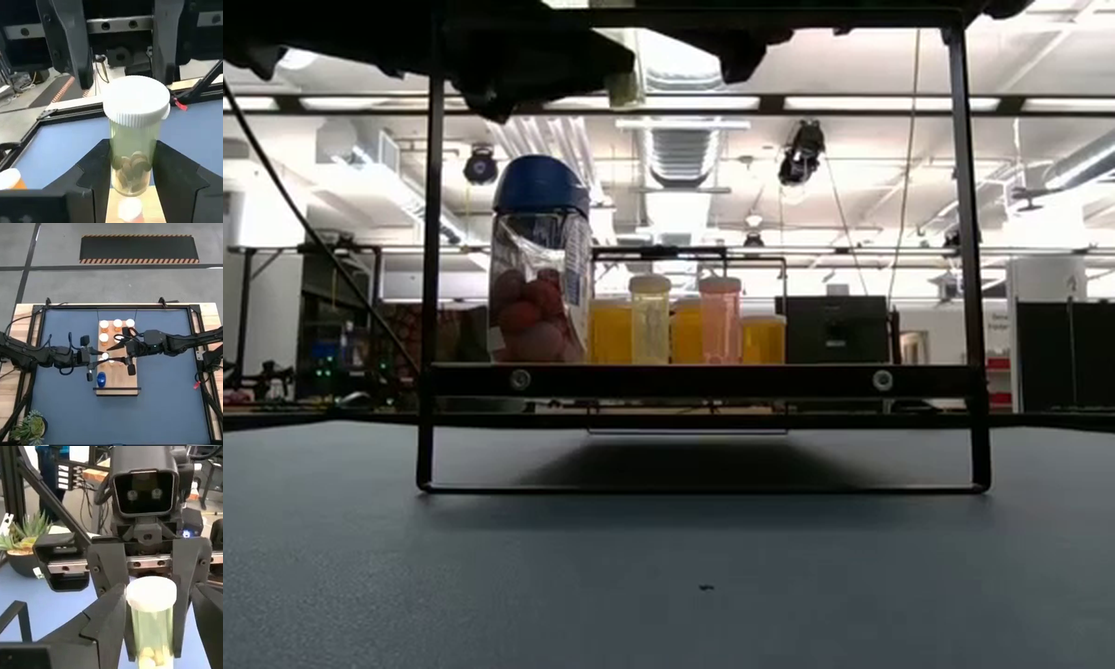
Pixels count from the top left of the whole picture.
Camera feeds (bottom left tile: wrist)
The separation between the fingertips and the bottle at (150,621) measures 0.6in.
